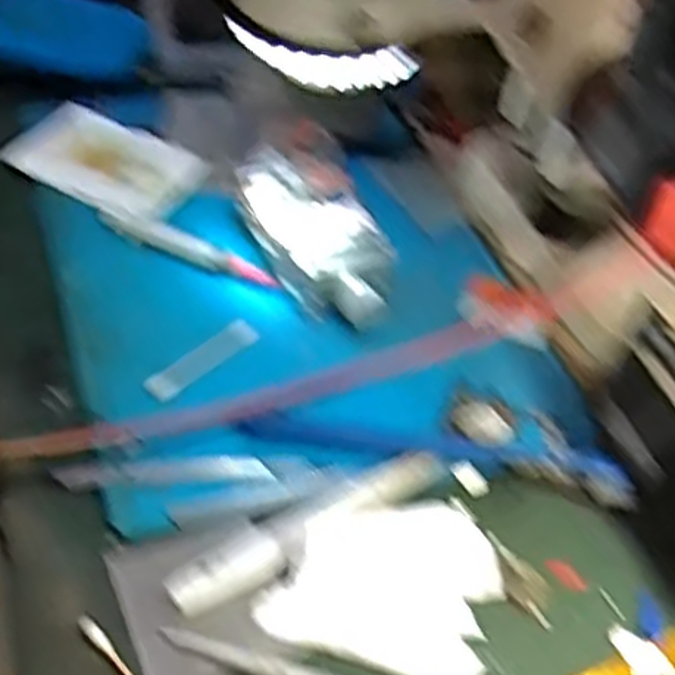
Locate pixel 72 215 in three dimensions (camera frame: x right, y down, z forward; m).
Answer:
(-0.158, -0.072, 0.547)

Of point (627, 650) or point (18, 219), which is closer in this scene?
point (627, 650)

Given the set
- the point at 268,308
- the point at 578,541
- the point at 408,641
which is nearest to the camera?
the point at 408,641

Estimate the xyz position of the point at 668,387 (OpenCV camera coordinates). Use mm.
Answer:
(141, 23, 408)

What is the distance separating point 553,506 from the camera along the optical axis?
439 millimetres

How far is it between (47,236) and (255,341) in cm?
13.7

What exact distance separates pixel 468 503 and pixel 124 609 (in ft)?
0.55

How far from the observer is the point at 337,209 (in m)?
0.53

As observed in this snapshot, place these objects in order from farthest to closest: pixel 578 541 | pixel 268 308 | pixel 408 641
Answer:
pixel 268 308 → pixel 578 541 → pixel 408 641

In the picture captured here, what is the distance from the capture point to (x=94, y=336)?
1.540ft

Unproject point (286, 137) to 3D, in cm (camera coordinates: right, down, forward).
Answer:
(-3.4, -12.3, 59.0)

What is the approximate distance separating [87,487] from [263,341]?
0.13 meters

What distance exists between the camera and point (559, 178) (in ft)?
1.65

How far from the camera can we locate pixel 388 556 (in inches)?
15.65

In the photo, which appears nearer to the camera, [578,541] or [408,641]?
[408,641]

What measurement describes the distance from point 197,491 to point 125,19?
16.84 inches

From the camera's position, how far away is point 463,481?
44.2 centimetres

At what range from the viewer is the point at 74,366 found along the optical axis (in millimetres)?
456

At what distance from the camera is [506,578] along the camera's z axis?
406 mm

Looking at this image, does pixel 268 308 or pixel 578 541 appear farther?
pixel 268 308

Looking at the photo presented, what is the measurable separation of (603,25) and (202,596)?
31.2 centimetres

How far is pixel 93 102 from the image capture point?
62.8 cm

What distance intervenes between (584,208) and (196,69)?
29.1 cm
